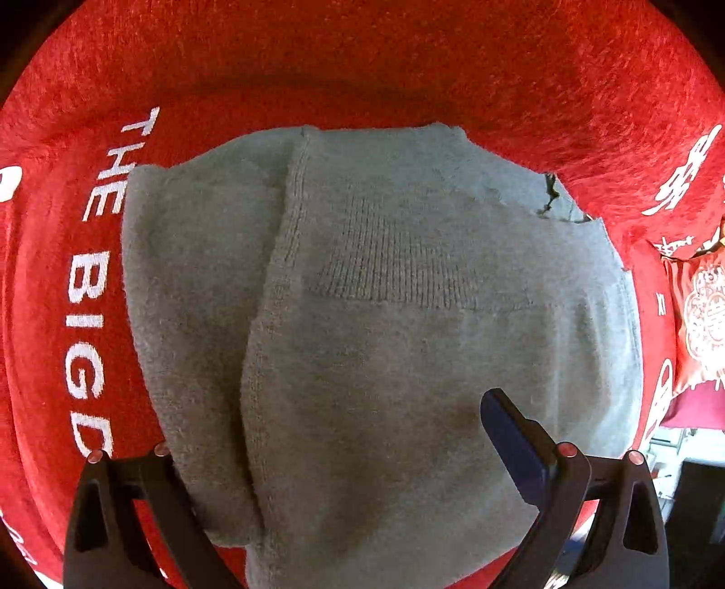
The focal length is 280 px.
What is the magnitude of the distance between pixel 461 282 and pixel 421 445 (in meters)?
0.075

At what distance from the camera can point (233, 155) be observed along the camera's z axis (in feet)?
0.330

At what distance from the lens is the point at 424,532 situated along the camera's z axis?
9.1cm

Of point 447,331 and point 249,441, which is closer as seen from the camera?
point 249,441

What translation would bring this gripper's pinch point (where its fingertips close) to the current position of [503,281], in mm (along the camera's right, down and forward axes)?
(73, -49, 1)

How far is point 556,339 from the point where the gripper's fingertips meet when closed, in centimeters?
11.4

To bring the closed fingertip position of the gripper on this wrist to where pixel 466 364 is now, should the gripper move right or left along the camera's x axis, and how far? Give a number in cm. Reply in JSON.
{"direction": "right", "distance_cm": 4.5}

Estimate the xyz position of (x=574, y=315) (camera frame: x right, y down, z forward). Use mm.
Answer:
(140, 5, 147)

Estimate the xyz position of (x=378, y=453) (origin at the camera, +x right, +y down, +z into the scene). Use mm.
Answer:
(6, 54, 94)

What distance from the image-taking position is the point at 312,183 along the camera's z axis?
11.0cm

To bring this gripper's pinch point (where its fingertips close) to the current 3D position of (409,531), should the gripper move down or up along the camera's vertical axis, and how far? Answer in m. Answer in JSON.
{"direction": "down", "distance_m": 0.059}

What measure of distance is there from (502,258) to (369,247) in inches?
2.96

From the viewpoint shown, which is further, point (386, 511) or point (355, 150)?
point (355, 150)

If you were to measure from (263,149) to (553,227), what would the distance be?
0.187m

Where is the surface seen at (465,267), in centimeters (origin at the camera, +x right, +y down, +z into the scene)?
(4.9, -2.0, 12.7)

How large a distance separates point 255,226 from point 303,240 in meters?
0.020

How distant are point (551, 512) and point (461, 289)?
0.100 m

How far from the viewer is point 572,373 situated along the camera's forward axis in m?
0.138

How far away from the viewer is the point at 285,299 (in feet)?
0.323

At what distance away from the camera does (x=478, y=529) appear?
97mm

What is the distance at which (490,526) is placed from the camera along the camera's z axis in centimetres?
9.9

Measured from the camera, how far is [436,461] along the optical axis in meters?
0.099

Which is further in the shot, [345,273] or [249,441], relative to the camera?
[345,273]

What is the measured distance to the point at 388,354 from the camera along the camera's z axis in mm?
106
